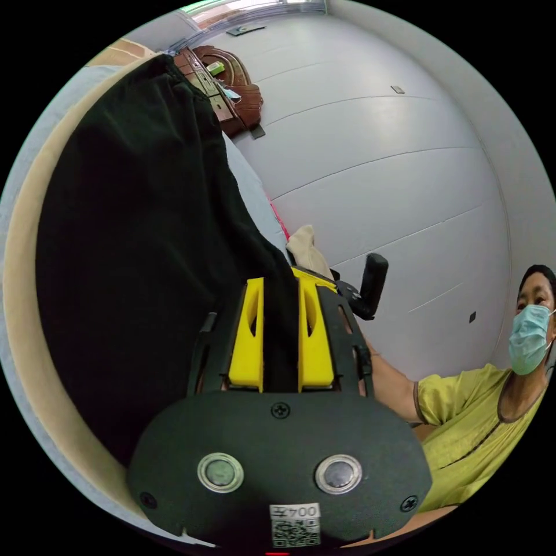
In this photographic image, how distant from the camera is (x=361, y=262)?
0.967 metres

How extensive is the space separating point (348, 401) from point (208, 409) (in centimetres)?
5.0

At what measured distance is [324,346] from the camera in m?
0.075

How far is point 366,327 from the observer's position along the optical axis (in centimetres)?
117.6

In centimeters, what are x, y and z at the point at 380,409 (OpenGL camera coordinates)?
(3.7, -4.7, -4.3)

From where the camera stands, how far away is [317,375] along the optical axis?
63 millimetres

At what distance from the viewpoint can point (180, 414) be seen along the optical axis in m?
0.040

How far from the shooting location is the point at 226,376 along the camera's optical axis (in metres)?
0.062

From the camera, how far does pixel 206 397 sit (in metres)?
0.047

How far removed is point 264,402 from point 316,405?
18 millimetres

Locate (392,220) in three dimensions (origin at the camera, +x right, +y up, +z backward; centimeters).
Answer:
(68.1, 38.6, -82.3)

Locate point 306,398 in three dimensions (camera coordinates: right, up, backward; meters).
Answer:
(0.009, -0.040, -0.049)

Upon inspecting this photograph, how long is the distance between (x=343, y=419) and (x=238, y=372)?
46 millimetres

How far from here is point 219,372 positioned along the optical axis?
0.062 meters

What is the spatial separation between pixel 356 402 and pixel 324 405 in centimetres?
1.2

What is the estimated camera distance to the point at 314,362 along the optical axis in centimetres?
6.8

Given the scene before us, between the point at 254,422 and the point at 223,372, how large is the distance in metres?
0.027
